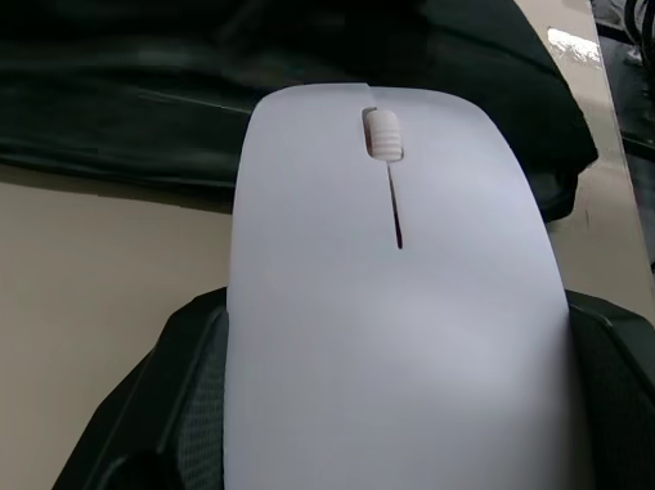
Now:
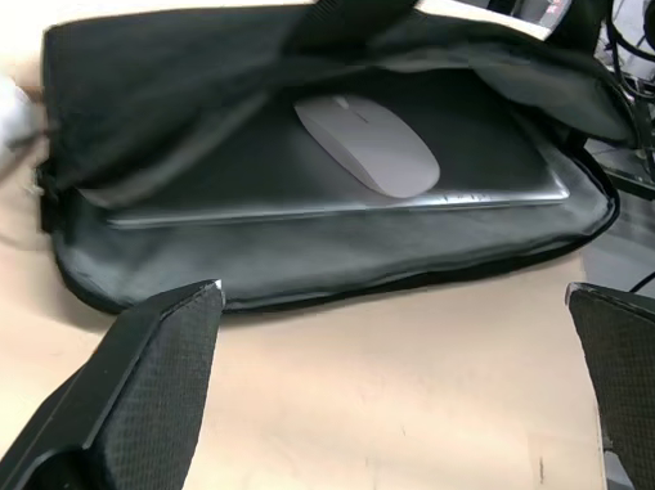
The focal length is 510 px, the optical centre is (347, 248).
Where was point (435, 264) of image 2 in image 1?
hidden
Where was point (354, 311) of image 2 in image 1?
hidden
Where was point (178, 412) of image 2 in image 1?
on the gripper
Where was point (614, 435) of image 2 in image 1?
on the gripper
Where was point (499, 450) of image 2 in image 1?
hidden
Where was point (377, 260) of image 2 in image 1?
hidden
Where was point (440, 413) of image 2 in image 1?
hidden
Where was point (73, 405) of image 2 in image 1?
on the gripper
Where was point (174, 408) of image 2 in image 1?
on the gripper
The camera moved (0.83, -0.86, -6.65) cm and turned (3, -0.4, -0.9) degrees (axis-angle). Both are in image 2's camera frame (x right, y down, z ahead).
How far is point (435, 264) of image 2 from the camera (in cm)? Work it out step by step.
Same point in image 1: hidden, so can't triangulate
Depth: about 27.9 cm
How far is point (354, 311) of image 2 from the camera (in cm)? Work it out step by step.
Same point in image 1: hidden, so can't triangulate
Depth: about 25.3 cm
